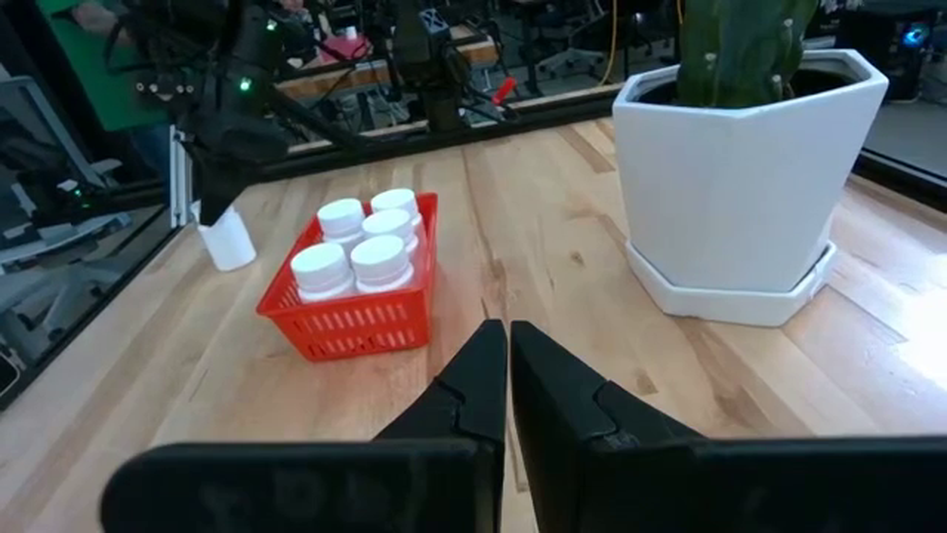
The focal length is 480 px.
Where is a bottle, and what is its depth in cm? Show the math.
Location: (382, 267)
Endpoints: (354, 269), (408, 259)
Apparent size = √((408 - 354)² + (269 - 259)²) = 55 px
Real size ≈ 3.4 cm
Depth = focal length · real size / apparent size = 480 · 3.4 / 55 = 29.7 cm
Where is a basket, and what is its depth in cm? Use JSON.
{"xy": [363, 324], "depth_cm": 31.5}
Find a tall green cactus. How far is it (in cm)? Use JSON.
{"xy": [742, 34], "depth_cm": 24.4}
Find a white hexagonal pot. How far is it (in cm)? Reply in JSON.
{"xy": [734, 172], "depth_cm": 24.5}
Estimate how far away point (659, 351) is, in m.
0.29
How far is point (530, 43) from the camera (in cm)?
426.2
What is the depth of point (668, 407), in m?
0.26
